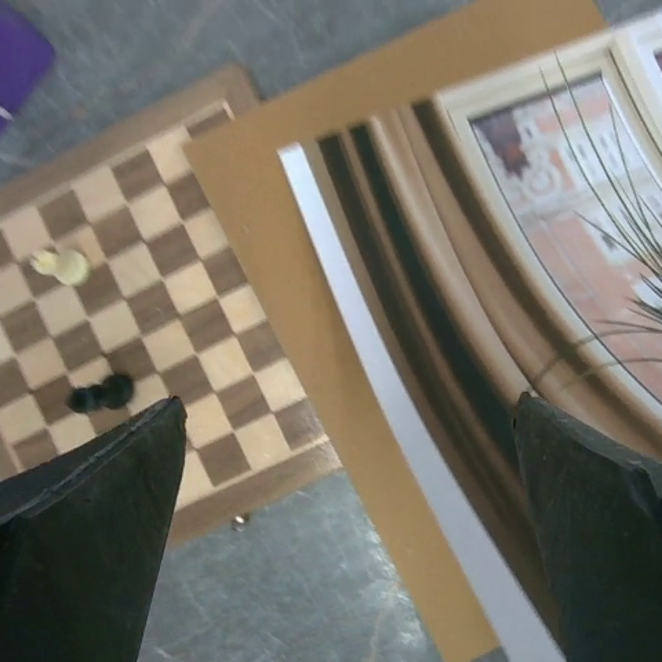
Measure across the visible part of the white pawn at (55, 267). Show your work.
True span ≈ 3.6 cm
Opposite edges: (33, 267), (88, 267)
Span in pixels = 88 − 33 = 55 px
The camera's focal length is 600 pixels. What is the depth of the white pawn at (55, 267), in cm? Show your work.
Depth = focal length × true span ÷ span in pixels = 600 × 3.6 ÷ 55 = 39.3 cm
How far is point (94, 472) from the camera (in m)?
0.095
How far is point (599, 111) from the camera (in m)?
0.403
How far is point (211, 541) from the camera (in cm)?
44.3
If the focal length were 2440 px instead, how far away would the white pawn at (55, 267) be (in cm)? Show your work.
Depth = focal length × true span ÷ span in pixels = 2440 × 3.6 ÷ 55 = 159.7 cm
